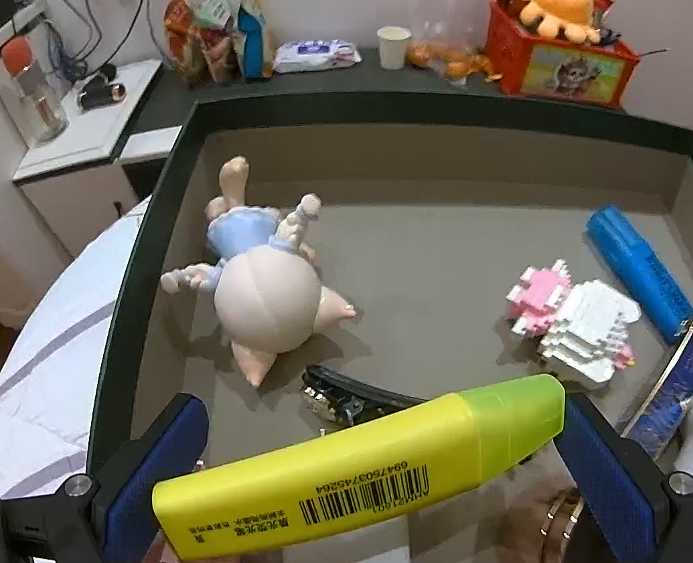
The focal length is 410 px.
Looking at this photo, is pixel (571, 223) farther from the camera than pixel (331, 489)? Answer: Yes
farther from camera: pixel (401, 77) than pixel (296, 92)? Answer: Yes
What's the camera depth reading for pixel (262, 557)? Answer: Its depth is about 4.9 inches.
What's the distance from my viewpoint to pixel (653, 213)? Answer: 8.0 inches.
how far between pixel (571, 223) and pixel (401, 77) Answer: Around 30.4 inches.
